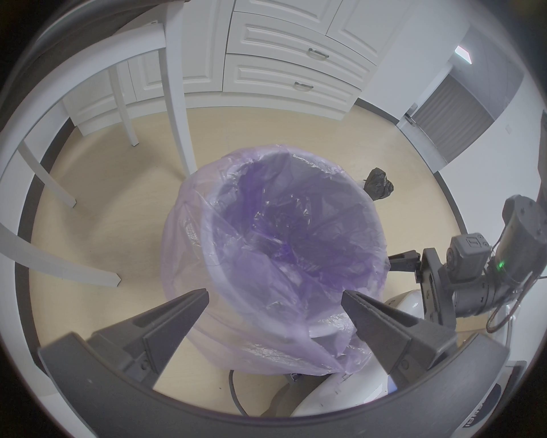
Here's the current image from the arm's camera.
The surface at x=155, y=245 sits 30.6 centimetres from the camera.
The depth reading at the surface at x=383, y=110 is 136.2 centimetres.
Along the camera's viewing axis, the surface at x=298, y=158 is 19.2 centimetres out.
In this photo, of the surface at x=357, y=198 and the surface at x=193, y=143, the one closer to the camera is the surface at x=357, y=198.
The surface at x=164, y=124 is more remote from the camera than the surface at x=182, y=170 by 6.4 centimetres.
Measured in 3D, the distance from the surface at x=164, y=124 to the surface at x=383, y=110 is 233.0 centimetres.
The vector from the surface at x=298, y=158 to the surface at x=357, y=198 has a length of 10.1 centimetres.
